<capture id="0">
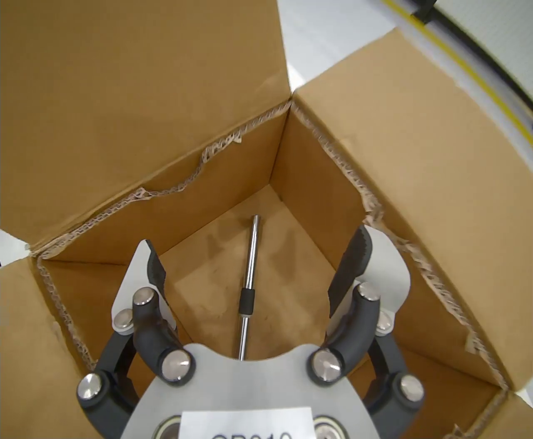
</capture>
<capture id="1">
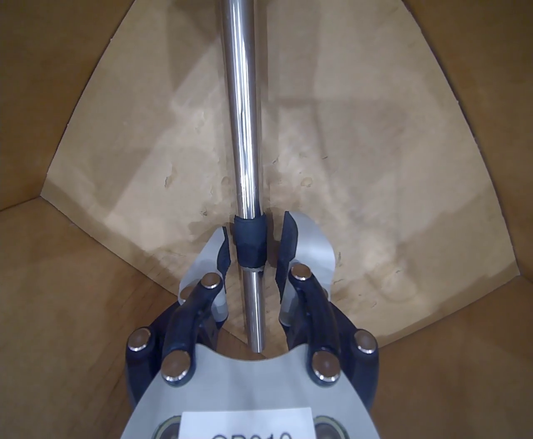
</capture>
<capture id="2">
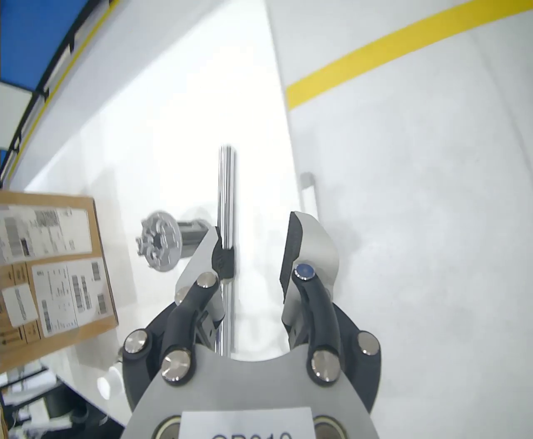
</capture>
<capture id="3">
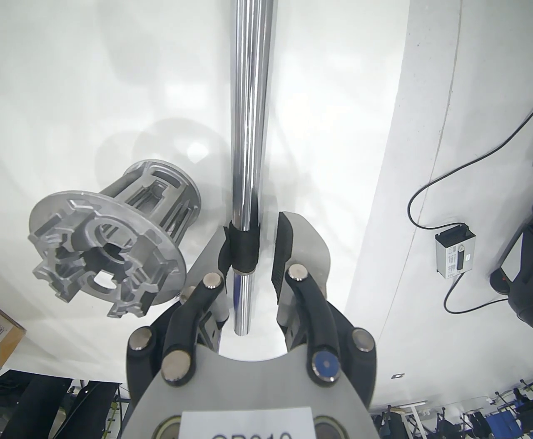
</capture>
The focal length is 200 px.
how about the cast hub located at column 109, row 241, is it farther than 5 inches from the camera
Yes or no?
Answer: No.
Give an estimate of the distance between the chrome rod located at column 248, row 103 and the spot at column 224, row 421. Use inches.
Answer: Around 3.9 inches.
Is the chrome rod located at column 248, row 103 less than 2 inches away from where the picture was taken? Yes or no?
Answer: No.
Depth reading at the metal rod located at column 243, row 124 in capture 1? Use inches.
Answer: Around 3.4 inches.
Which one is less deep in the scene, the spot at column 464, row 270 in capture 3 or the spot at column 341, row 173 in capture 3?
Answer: The spot at column 341, row 173 in capture 3.
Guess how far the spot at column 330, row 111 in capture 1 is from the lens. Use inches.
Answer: Around 3.9 inches.
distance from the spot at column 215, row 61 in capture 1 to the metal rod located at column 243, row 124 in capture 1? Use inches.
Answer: Around 1.5 inches.
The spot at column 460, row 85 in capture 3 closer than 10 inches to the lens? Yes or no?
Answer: No.
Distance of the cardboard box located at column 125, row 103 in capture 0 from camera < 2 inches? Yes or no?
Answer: No.
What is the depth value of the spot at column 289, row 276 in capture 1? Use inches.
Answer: Around 3.4 inches.
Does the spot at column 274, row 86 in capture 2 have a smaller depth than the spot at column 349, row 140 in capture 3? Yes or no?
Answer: No.
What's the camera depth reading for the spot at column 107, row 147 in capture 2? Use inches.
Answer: Around 12.8 inches.
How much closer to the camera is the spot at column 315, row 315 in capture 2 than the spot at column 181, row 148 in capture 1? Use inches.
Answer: 1.6 inches.
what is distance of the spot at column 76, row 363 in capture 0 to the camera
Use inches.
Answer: Around 4.7 inches.
